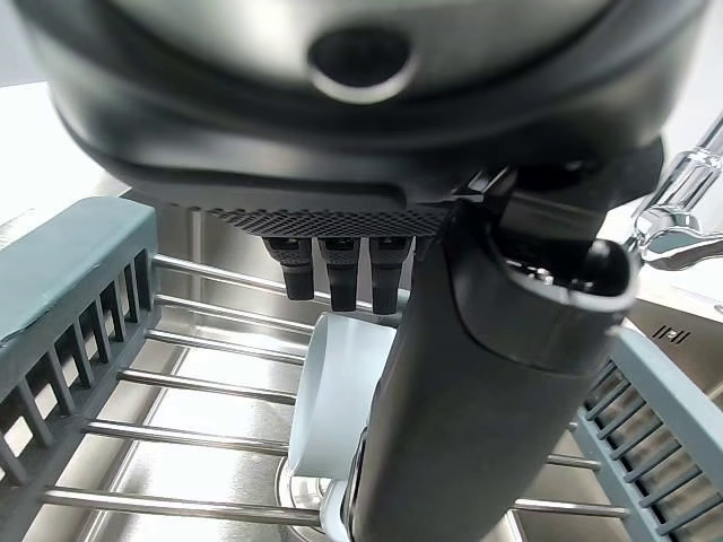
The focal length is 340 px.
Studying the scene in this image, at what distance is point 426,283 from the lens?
0.064 m

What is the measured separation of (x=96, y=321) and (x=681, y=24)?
19.3 cm

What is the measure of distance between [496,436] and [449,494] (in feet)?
0.085

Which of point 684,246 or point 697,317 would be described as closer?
point 684,246

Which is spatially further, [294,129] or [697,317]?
[697,317]

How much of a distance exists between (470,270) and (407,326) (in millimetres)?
21

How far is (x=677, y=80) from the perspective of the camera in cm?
4.7

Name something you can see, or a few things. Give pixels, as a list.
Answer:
- cup (340, 395)

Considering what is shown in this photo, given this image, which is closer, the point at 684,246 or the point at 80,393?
the point at 80,393

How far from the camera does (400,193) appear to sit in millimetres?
61

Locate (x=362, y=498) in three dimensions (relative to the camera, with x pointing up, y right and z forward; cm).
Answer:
(-6.5, -0.5, 10.4)

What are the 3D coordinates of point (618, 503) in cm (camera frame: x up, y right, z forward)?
(-14.5, 16.0, 22.5)

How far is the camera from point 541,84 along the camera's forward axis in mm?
46

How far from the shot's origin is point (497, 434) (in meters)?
0.068

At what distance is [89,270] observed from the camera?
0.405 feet

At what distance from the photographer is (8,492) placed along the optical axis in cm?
11.4

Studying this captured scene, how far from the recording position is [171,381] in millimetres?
200

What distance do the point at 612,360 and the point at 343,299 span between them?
0.216 m
